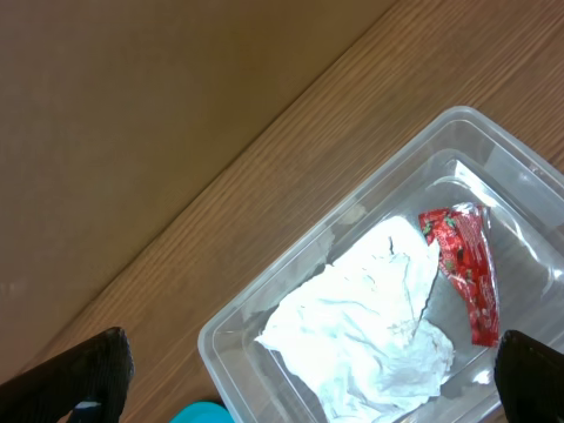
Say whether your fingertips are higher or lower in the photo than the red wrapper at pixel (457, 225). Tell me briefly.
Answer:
The fingertips are lower in the photo.
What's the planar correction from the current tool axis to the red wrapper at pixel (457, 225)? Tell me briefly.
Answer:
Move the gripper 5.5 inches right and 3.8 inches down.
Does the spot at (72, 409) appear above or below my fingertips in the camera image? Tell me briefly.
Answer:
The spot at (72, 409) appears below the fingertips in the camera image.
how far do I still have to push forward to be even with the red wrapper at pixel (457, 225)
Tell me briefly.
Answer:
10.2 inches.
